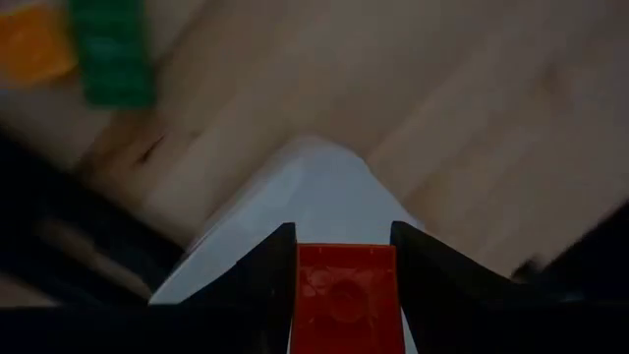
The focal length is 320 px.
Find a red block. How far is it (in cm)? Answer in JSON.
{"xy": [346, 294], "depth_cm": 9.1}
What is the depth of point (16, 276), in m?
0.20
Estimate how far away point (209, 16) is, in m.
0.19
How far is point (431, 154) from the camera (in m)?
0.24
